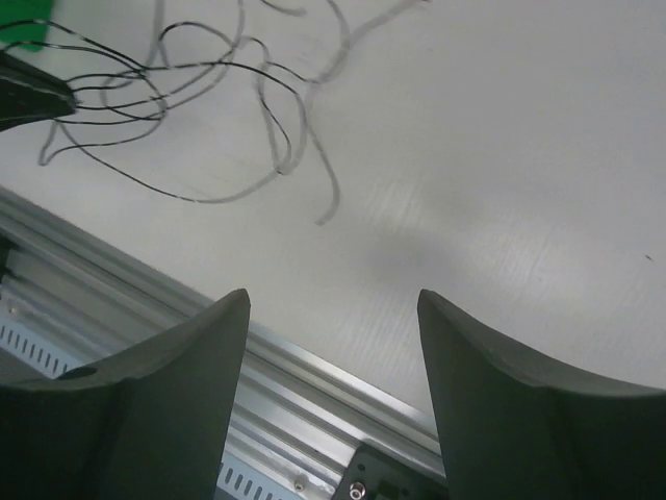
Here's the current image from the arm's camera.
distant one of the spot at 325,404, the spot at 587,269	The spot at 325,404
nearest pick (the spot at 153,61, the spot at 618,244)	The spot at 618,244
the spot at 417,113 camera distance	13.0 in
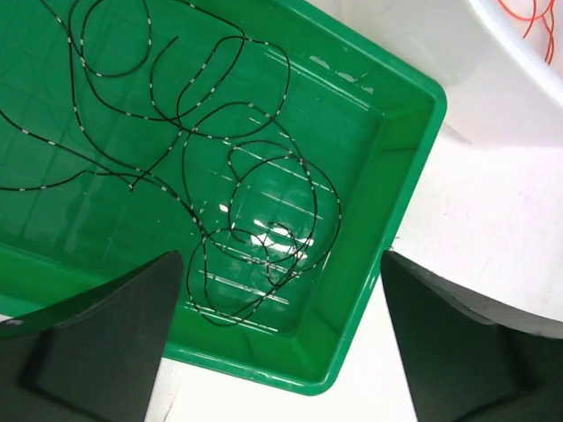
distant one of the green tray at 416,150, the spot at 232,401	The spot at 232,401
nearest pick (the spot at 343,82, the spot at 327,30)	The spot at 327,30
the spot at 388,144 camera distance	11.4 in
